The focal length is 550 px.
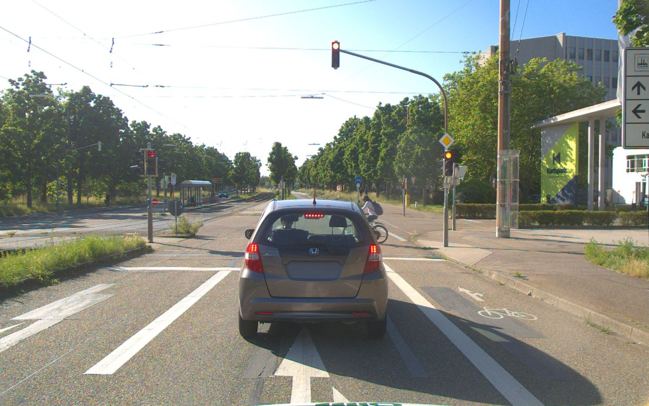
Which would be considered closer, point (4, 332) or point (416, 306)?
point (4, 332)

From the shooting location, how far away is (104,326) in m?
6.66

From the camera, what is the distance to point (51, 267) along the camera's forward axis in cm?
1036

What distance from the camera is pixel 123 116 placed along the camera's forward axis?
7982 cm

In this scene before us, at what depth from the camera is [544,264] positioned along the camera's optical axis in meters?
13.2

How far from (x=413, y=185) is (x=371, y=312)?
50.1 metres

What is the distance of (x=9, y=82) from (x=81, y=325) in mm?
57210

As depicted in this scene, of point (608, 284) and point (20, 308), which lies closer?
point (20, 308)

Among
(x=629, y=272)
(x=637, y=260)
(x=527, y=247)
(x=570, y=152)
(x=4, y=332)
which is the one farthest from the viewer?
(x=570, y=152)

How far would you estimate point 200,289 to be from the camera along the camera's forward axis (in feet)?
30.5

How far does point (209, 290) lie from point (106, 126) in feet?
205

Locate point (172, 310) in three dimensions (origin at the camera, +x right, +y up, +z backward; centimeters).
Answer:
(-218, -145, -753)

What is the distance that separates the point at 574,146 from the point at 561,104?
19.4ft

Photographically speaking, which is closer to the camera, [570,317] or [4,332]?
[4,332]

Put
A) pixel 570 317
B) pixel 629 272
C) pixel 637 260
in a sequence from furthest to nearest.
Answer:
pixel 637 260 > pixel 629 272 > pixel 570 317

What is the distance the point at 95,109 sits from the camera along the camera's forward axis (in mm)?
67175

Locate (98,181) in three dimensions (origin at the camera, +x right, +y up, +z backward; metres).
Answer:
(-31.63, 2.39, -74.60)

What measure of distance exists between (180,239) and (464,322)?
15.8 m

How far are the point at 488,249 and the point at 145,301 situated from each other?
40.2 feet

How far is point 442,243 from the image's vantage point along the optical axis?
2015 centimetres

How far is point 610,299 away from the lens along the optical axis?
27.2ft

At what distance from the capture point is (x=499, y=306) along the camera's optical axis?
833 centimetres

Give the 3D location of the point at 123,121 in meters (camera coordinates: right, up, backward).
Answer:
(-30.20, 10.84, -79.76)
